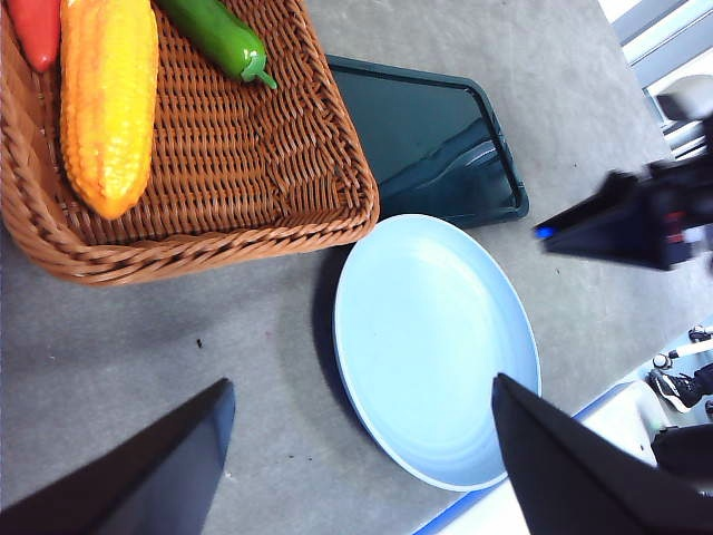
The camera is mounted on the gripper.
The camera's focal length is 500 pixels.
For this image, determine the depth of the corn seen at 107,94.
Answer: That's 9.5 in.
Which sits closer to the camera, pixel 409,385 or pixel 574,319, in this frame?
Answer: Pixel 409,385 is closer.
Using depth, how far is pixel 204,18 from the green pepper seen at 217,38?
Answer: It's about 0.6 in.
